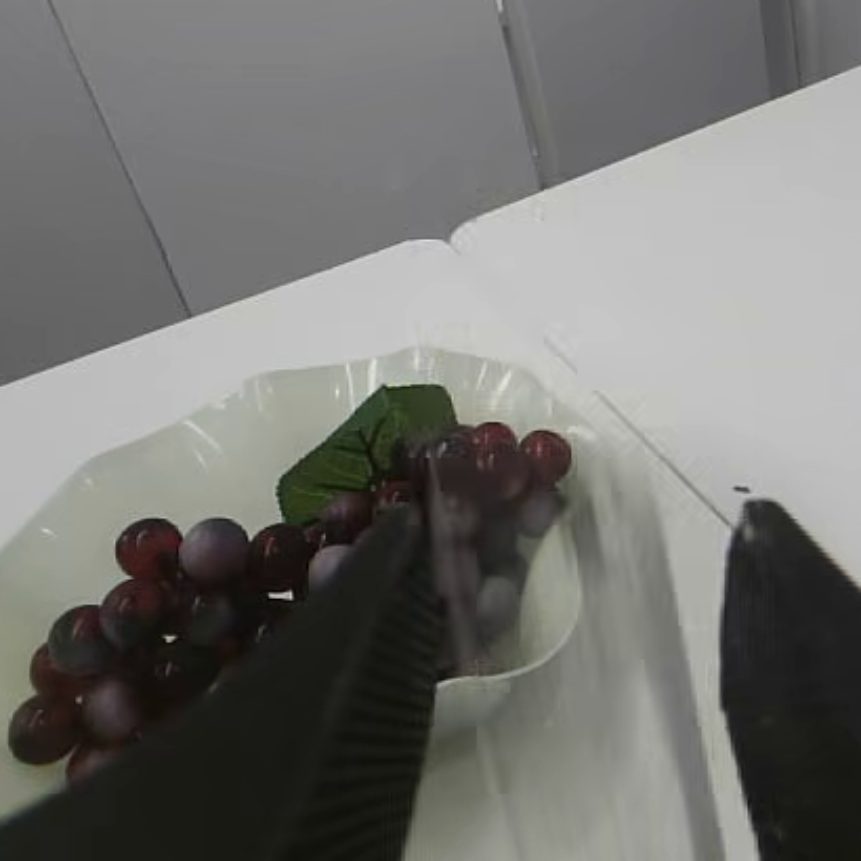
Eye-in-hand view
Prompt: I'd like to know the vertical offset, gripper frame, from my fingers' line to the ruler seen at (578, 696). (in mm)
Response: 170 millimeters down

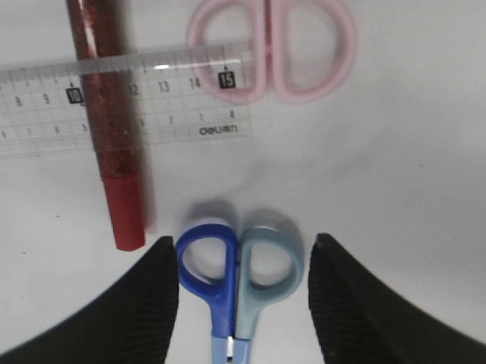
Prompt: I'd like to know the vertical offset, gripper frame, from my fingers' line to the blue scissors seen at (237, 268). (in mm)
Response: 28 millimeters down

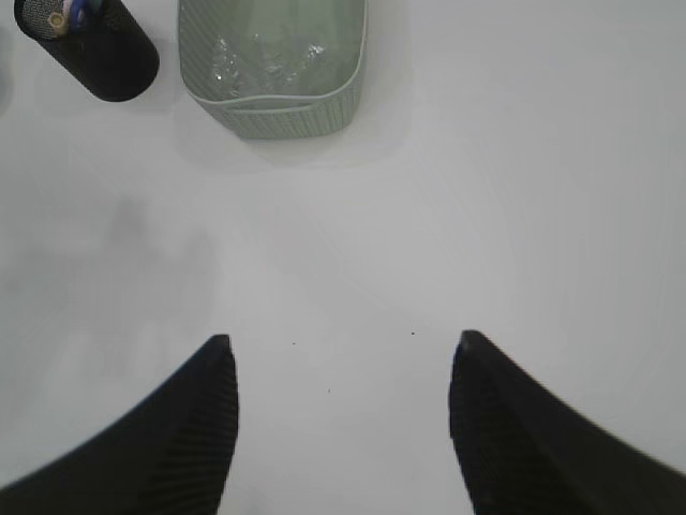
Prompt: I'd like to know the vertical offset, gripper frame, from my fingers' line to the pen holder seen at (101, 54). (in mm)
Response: 27 millimeters up

